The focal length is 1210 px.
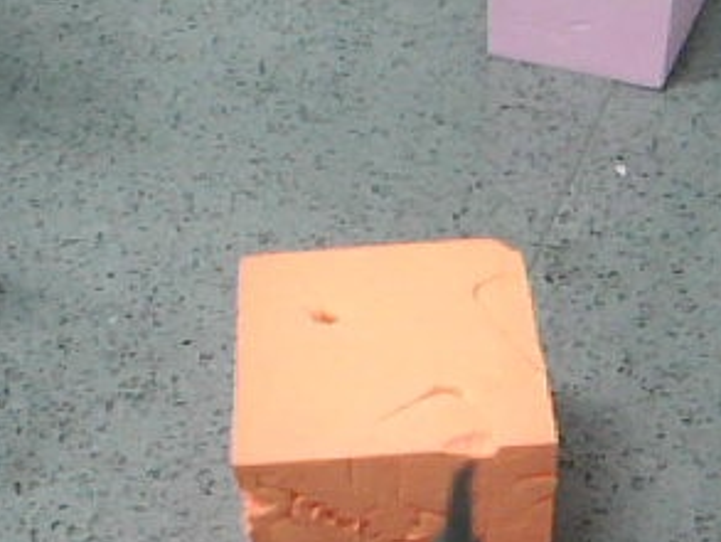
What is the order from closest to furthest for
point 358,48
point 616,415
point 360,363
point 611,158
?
point 360,363 → point 616,415 → point 611,158 → point 358,48

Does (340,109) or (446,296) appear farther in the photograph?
(340,109)

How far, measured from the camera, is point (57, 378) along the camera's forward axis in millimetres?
328

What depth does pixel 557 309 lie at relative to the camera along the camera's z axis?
336 mm

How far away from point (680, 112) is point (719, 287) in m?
0.082

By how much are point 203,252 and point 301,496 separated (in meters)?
0.139

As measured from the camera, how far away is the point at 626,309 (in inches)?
13.15

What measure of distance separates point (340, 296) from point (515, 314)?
0.123 feet

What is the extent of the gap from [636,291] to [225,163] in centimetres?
13.8

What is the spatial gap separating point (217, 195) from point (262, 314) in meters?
0.129

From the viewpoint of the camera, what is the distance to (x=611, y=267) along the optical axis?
0.346 m

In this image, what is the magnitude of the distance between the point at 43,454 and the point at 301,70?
176 mm

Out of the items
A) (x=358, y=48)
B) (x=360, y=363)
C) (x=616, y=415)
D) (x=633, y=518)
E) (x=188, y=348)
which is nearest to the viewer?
(x=360, y=363)

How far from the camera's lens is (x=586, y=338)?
326 mm

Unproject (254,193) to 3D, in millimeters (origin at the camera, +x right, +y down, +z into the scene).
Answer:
(-33, -24, 379)

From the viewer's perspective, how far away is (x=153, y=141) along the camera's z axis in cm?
40.1

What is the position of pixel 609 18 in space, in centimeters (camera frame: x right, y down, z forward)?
(8.1, -8.2, 39.6)

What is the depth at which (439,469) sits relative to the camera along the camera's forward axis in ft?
0.760

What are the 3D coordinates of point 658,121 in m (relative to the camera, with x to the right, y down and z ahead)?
(0.097, -0.048, 0.393)

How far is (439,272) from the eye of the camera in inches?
10.37

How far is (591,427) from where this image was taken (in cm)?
30.4

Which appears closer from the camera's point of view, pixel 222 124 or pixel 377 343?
pixel 377 343
